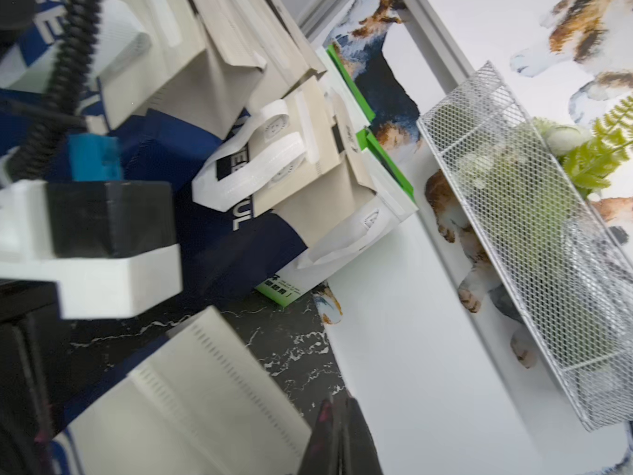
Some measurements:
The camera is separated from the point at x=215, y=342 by 118 mm.
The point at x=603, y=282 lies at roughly 295 mm from the camera.
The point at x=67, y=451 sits 146 mm from the camera.
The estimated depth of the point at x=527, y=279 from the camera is 330 mm.
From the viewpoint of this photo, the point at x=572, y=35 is 419 mm away.
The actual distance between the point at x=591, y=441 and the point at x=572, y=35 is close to 522 mm.
